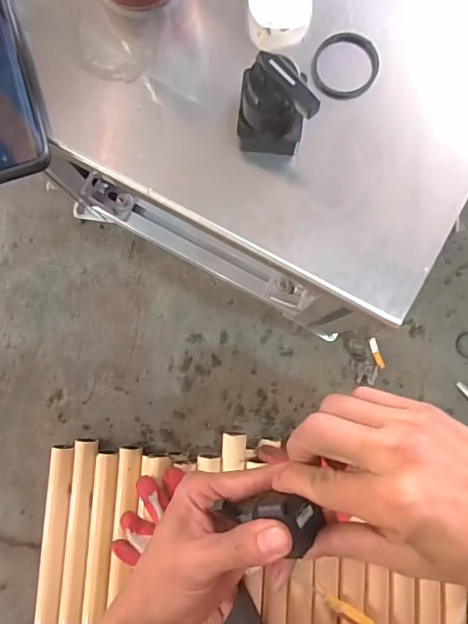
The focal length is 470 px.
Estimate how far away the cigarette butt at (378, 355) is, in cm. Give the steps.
Endpoints: (370, 338), (382, 369)
True size ≈ 4.2 cm
Size in pixels = √((382 − 370)² + (369 − 338)²) = 33 px
Distance = focal length × true size ÷ size in pixels = 470 × 4.2 ÷ 33 = 59.8 cm
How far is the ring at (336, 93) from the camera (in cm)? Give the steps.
Endpoints: (311, 66), (379, 66)
True size ≈ 3.6 cm
Size in pixels = 379 − 311 = 68 px
Distance = focal length × true size ÷ size in pixels = 470 × 3.6 ÷ 68 = 24.9 cm
